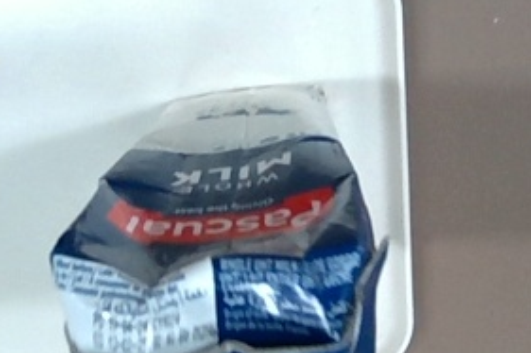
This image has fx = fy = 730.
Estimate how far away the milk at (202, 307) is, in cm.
17.4
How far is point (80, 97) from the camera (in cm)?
33.6
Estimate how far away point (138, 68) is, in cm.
33.0
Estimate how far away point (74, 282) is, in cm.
17.6
